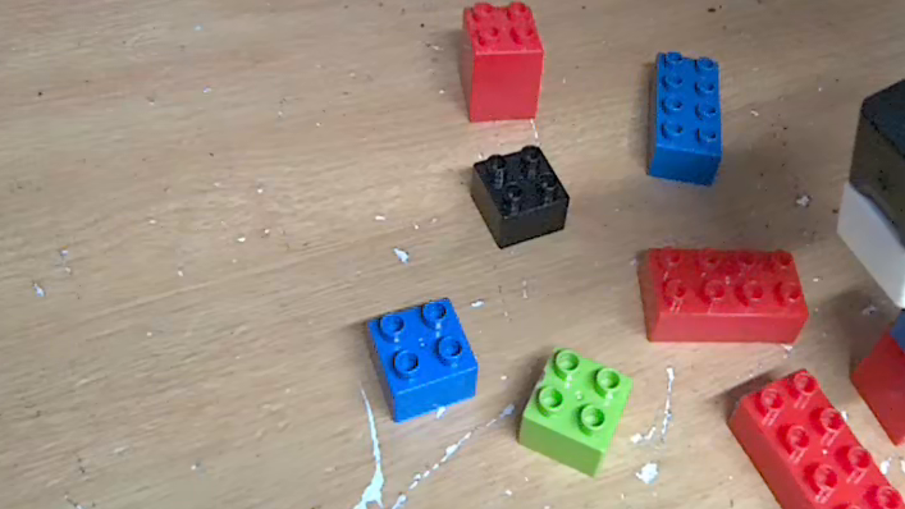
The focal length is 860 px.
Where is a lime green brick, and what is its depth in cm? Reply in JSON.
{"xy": [580, 397], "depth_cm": 30.9}
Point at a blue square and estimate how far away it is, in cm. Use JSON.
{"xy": [417, 338], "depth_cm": 31.2}
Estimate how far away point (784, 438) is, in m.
0.31
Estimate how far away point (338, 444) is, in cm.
30.4
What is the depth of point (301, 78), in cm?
40.4
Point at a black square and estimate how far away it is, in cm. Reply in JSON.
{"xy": [520, 193], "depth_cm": 35.6}
